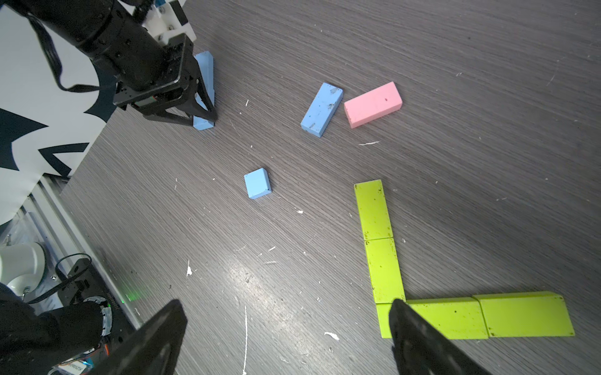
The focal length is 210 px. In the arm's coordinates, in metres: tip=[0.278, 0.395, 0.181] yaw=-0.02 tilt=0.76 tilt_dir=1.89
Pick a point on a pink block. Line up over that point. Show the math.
Pink block: at (372, 104)
Going straight down, the gripper lands at: (333, 269)
Gap right in the image ≈ 0.056 m
Gap up in the image ≈ 0.178 m
Image right, in the arm's axes = (cos(yaw), sin(yaw)) = (cos(-0.02), sin(-0.02)) = (1.000, -0.020)
Image up, in the arm's axes = (-sin(yaw), cos(yaw)) = (0.020, 1.000)
Move = gap right × image right + gap up × image up = 0.056 × (1.000, -0.020) + 0.178 × (0.020, 1.000) = (0.060, 0.177) m
Goal = tip + move = (0.278, 0.395) + (0.060, 0.177) = (0.338, 0.572) m
Distance to move = √(0.060² + 0.177²) = 0.187 m
Lined up already (within 0.02 m)? 0.187 ≥ 0.02, so no
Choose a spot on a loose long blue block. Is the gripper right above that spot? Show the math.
Loose long blue block: at (321, 108)
Going straight down, the gripper lands at: (333, 269)
Gap right in the image ≈ -0.005 m
Gap up in the image ≈ 0.183 m
Image right, in the arm's axes = (cos(yaw), sin(yaw)) = (cos(-0.02), sin(-0.02)) = (1.000, -0.020)
Image up, in the arm's axes = (-sin(yaw), cos(yaw)) = (0.020, 1.000)
Move = gap right × image right + gap up × image up = -0.005 × (1.000, -0.020) + 0.183 × (0.020, 1.000) = (-0.001, 0.183) m
Goal = tip + move = (0.278, 0.395) + (-0.001, 0.183) = (0.277, 0.578) m
Distance to move = √((-0.001)² + 0.183²) = 0.183 m
Lined up (within 0.02 m)? 0.183 ≥ 0.02, so no
